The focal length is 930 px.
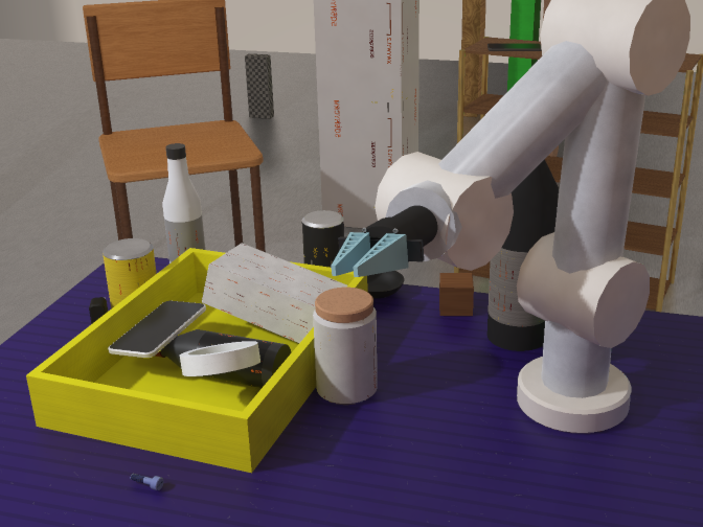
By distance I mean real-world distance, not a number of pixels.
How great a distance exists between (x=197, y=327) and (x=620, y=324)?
630 mm

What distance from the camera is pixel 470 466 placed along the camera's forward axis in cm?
107.8

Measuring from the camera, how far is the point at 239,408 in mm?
1197

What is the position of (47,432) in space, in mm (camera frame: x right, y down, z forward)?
(-378, 211, 1167)

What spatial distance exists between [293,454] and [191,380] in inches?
8.75

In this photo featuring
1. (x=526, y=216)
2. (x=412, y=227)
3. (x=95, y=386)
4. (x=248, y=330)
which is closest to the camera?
(x=412, y=227)

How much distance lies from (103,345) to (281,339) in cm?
25.1

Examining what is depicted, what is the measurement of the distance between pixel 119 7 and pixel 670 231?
173.9 cm

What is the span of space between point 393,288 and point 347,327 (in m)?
0.315

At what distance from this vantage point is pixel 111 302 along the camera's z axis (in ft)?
4.670

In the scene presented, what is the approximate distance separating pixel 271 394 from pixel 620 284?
0.430 meters

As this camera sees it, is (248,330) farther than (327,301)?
Yes

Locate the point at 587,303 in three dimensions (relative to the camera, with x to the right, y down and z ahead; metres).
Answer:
(0.270, 0.046, 1.053)

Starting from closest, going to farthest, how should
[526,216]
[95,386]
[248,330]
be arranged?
[95,386] → [526,216] → [248,330]

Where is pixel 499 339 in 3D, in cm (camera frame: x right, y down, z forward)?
(21.2, 10.9, 131.9)

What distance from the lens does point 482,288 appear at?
2.899 m

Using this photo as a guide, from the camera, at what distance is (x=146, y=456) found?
1116mm

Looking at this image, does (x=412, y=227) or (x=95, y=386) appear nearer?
(x=412, y=227)

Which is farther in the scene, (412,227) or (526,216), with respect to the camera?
(526,216)

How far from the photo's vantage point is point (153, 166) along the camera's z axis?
2.617m

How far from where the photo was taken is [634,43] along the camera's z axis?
3.049 ft

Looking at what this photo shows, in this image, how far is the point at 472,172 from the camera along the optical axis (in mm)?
1013

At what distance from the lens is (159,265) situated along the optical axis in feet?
5.272
